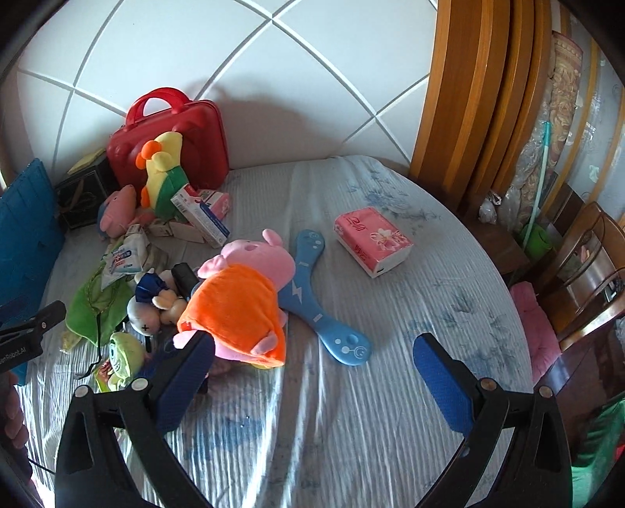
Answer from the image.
What's the depth to pixel 130,308 in cm?
27.3 cm
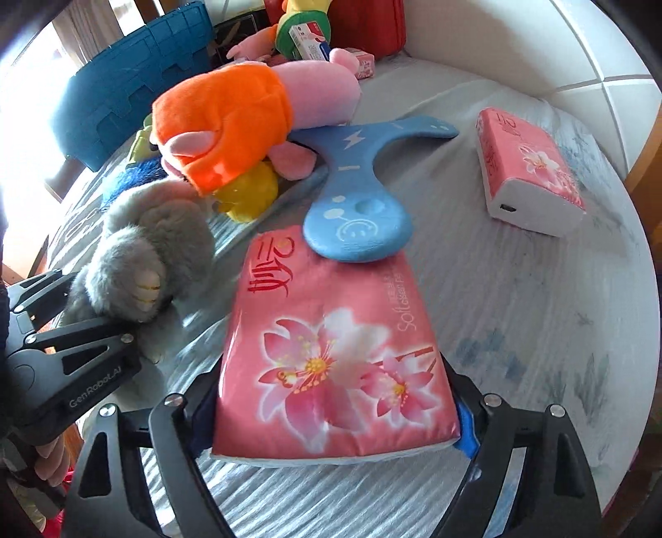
What's the depth to pixel 345,104 in cm?
16.3 cm
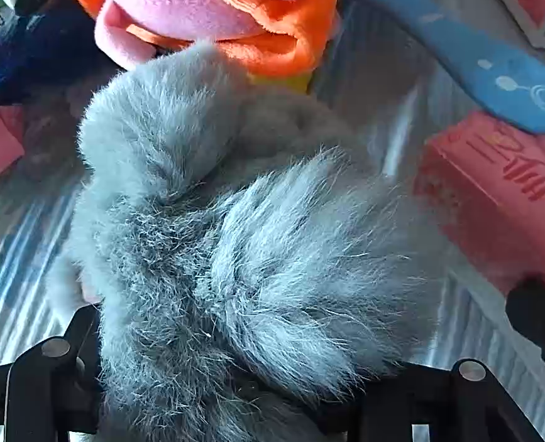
What's the depth to pixel 385,45 in cm?
20.8 cm
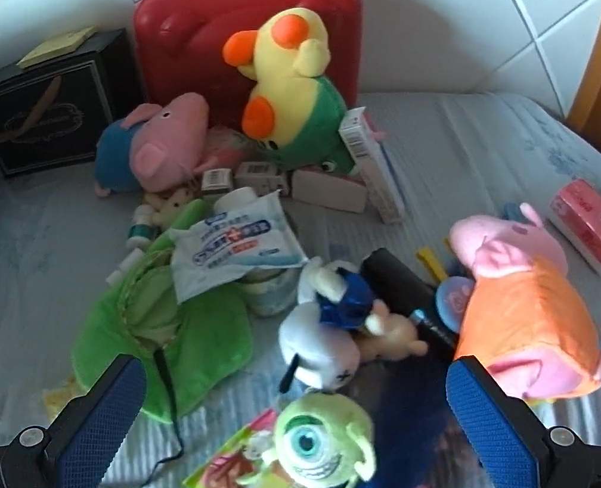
What's the depth to pixel 315,238 in cm?
39.6 cm
